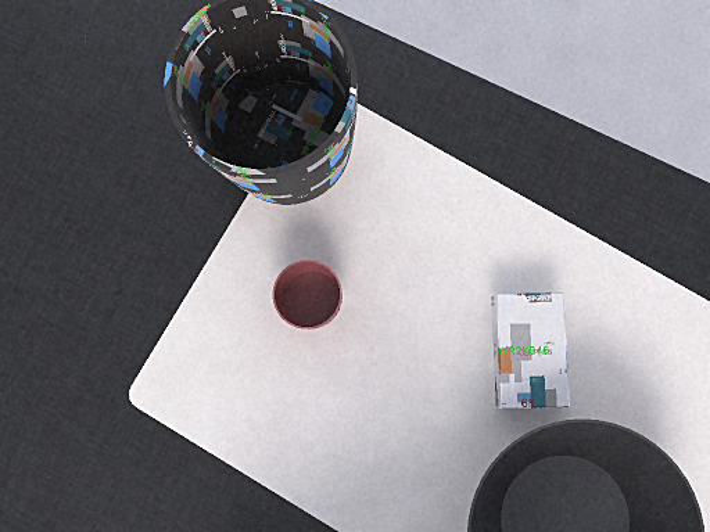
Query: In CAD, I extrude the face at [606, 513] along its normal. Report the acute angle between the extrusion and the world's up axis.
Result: Approximately 0°
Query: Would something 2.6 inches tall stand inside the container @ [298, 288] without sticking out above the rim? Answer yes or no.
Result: No
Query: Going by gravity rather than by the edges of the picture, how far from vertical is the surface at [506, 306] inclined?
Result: Approximately 90°
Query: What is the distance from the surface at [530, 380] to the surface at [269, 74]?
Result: Approximately 9.4 inches
